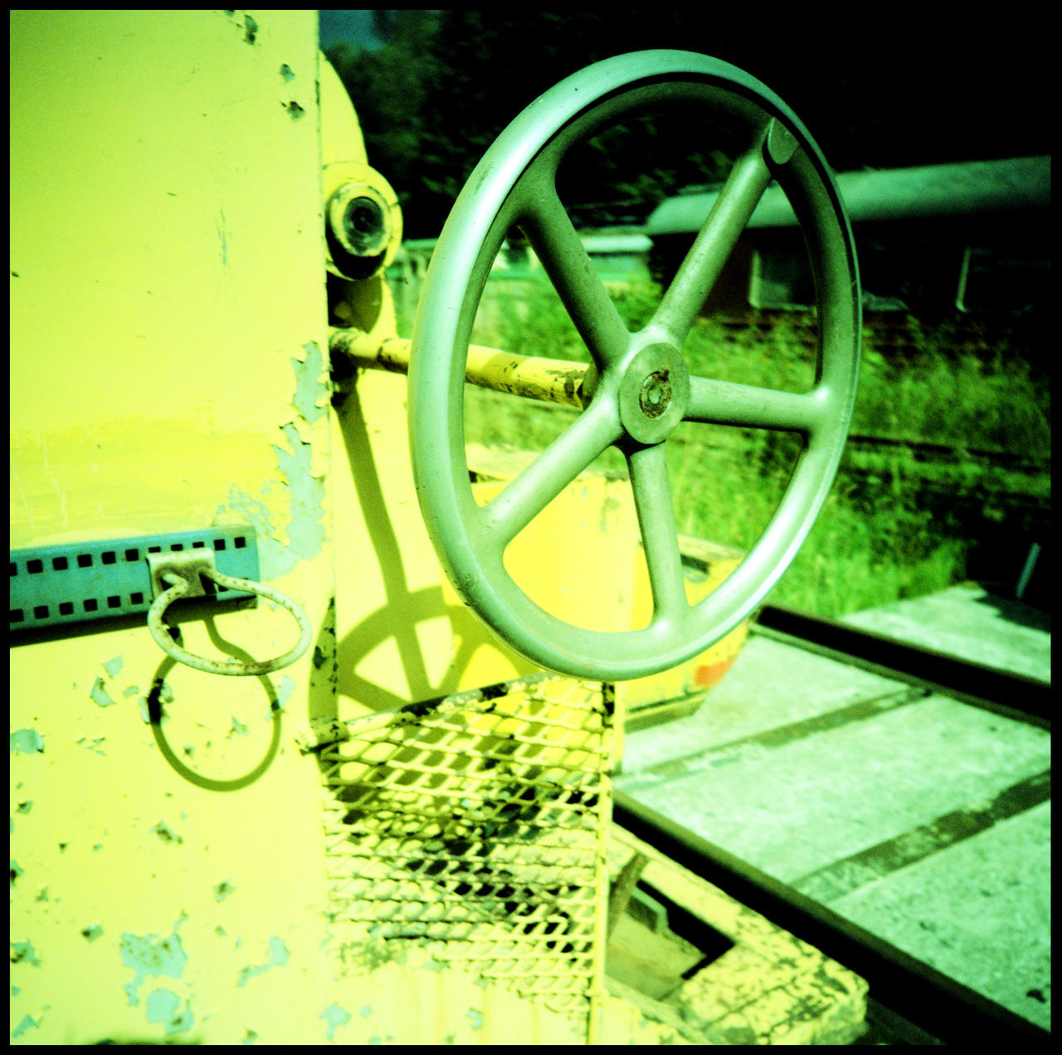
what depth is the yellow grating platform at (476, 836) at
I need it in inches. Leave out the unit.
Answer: 42.2
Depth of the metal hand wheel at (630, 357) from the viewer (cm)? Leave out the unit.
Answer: 88.0
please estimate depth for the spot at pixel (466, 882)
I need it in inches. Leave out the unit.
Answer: 43.2
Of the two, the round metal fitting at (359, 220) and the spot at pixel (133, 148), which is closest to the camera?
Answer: spot at pixel (133, 148)
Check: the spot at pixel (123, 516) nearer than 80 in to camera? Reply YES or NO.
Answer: YES
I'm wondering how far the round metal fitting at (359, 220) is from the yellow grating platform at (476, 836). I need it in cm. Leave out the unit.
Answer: 55.1
